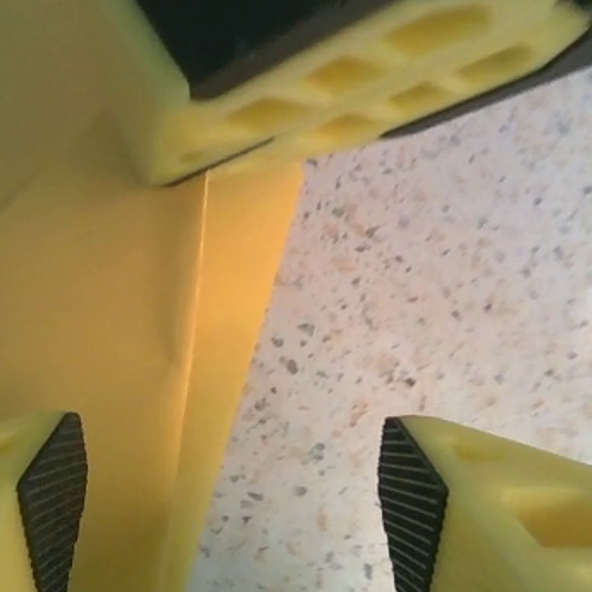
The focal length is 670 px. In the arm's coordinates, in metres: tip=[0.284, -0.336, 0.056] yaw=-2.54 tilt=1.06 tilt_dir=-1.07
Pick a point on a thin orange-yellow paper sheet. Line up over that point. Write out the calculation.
Thin orange-yellow paper sheet: pixel (95, 293)
Spot straight below the gripper: (195, 497)
Offset right in the image ~ -0.023 m
Offset up in the image ~ 0.034 m
Image right, in the arm's axes = (cos(yaw), sin(yaw)) = (cos(-2.54), sin(-2.54)) = (-0.824, -0.566)
Image up, in the arm's axes = (-sin(yaw), cos(yaw)) = (0.566, -0.824)
Move = offset right * image right + offset up * image up = -0.023 * (-0.824, -0.566) + 0.034 * (0.566, -0.824) = (0.038, -0.015) m
New position = tip + move = (0.284, -0.336) + (0.038, -0.015) = (0.322, -0.351) m
Distance to move = sqrt(0.038**2 + (-0.015)**2) = 0.041 m
Lined up before moving (within 0.02 m)? 0.041 >= 0.02, so no
